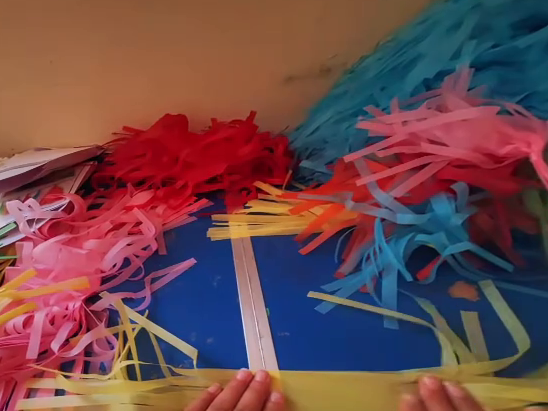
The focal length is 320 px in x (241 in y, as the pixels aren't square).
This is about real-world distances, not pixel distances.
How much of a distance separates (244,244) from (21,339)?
0.864 ft

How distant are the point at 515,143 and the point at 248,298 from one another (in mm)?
262

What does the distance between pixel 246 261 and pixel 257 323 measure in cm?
9.4

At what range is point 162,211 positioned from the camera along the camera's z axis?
0.399 meters

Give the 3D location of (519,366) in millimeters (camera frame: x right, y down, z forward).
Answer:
(165, 150, 258)

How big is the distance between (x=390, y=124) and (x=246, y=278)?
25.1cm

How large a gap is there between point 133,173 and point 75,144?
21.8cm

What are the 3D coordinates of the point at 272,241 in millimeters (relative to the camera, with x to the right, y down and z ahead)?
(0, 53, 377)

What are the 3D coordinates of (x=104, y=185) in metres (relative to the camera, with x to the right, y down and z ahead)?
(-0.258, -0.052, 0.473)

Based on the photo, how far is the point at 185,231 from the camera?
15.25 inches

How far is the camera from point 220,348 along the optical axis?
9.62 inches

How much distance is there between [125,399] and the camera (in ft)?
0.575

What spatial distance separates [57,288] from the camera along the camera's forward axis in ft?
0.791

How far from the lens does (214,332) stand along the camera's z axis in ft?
0.844

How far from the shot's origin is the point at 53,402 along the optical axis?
0.170 m

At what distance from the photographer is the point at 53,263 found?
10.78 inches

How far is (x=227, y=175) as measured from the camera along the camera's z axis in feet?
1.520

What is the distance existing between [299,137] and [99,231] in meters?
0.328
